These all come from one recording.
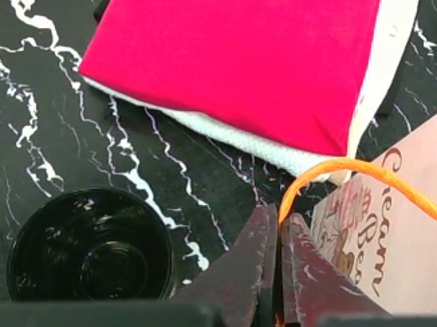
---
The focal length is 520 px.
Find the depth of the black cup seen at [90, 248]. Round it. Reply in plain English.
It's 39 centimeters away.
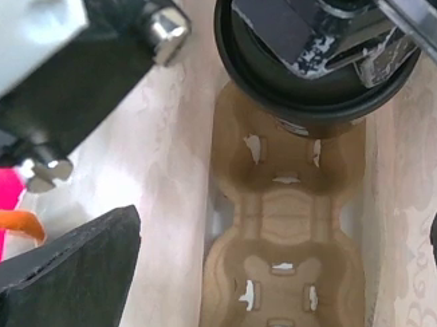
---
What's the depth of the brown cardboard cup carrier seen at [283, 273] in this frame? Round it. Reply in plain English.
I'd estimate 36 centimeters.
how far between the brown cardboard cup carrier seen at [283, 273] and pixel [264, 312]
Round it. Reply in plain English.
Roughly 3 centimeters in a straight line.
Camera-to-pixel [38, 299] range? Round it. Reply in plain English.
It's about 10 centimeters away.
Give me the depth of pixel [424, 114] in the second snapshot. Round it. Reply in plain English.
It's roughly 23 centimeters from the lens.
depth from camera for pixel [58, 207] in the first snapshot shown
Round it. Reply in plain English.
I'd say 32 centimeters.
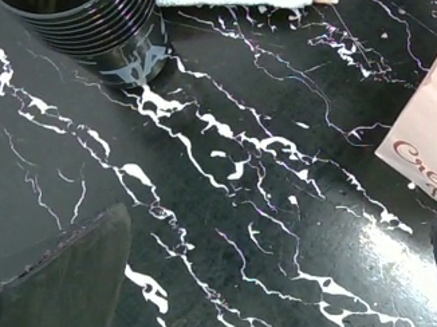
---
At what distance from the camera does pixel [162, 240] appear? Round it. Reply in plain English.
About 40 centimeters.
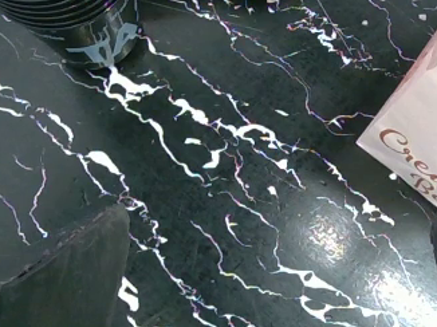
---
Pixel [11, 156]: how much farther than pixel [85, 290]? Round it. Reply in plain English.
Depth difference is 27 centimeters.
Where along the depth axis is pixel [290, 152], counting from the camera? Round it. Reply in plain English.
Somewhere near 38 centimeters.
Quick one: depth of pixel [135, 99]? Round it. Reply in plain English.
Roughly 40 centimeters.
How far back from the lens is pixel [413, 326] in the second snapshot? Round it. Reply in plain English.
23 centimeters.
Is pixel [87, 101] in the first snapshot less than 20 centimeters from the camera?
no
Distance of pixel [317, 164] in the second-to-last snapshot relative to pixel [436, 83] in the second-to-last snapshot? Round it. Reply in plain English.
roughly 16 centimeters
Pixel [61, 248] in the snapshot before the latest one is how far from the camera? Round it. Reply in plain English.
11 centimeters, roughly.
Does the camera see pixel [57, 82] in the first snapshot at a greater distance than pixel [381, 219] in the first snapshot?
yes
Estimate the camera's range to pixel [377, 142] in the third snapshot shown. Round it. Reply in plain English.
Somewhere near 39 centimeters.
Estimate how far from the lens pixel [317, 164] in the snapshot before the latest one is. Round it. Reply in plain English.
Approximately 40 centimeters.
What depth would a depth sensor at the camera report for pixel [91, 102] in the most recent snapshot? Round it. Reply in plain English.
40 centimeters, roughly.
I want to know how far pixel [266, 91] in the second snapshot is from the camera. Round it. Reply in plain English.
Maybe 21 centimeters.
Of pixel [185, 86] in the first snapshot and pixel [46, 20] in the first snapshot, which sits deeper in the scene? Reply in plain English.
Probably pixel [46, 20] in the first snapshot.
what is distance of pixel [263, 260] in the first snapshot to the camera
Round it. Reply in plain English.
10 centimeters.
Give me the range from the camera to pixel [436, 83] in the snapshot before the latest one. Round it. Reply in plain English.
Close to 24 centimeters.
